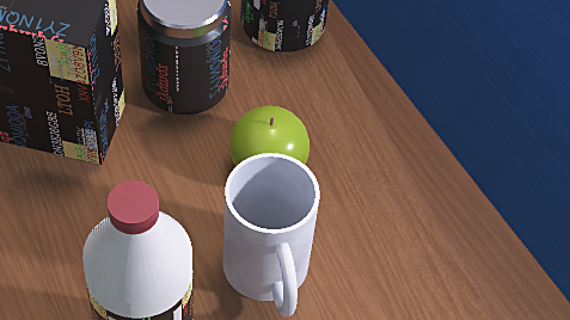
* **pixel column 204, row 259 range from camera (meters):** 0.928
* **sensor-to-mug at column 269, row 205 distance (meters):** 0.917
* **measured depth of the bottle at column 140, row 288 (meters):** 0.735
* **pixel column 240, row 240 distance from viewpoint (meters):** 0.849
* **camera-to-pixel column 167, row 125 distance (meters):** 0.996
